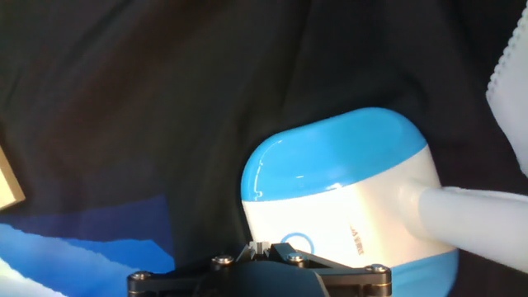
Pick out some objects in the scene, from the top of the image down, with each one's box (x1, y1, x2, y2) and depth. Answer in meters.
- blue and white lamp: [242, 108, 528, 297]; 0.276 m
- wooden block: [0, 148, 25, 210]; 0.265 m

